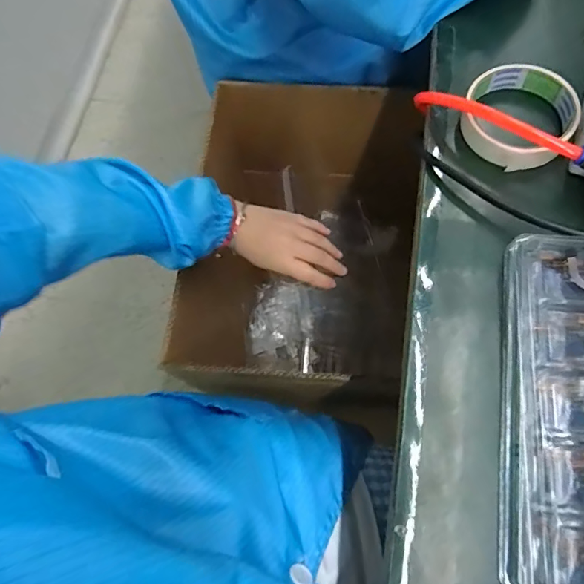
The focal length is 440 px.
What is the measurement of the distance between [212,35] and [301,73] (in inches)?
4.85

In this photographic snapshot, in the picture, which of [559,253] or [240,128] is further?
[240,128]

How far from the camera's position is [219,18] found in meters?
0.577

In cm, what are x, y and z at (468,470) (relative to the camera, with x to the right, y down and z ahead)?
(11.1, 11.2, 26.4)

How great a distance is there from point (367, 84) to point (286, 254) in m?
0.291

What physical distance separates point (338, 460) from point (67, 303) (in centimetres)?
90.1

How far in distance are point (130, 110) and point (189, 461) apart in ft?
4.336

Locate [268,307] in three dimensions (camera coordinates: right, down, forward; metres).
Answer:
(-0.046, 0.034, 0.953)

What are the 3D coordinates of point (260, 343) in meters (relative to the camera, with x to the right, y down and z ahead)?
(-0.061, 0.105, 0.894)

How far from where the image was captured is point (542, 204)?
327 mm

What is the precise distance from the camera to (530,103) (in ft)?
1.157

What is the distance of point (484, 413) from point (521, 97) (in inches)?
10.24

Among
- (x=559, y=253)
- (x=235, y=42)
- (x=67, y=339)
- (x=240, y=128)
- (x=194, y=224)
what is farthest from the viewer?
(x=67, y=339)

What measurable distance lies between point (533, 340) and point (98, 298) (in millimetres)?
1050

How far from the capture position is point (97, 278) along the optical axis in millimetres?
1126

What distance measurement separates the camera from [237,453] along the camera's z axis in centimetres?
38.1

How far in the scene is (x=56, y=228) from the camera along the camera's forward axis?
0.333 metres

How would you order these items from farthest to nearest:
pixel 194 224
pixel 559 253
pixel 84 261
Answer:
pixel 194 224
pixel 84 261
pixel 559 253

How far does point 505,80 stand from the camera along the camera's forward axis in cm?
34.5

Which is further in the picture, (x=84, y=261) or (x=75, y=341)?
(x=75, y=341)

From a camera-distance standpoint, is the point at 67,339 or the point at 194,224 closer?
the point at 194,224

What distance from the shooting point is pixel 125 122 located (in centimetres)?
139.4

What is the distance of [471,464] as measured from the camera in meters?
0.265
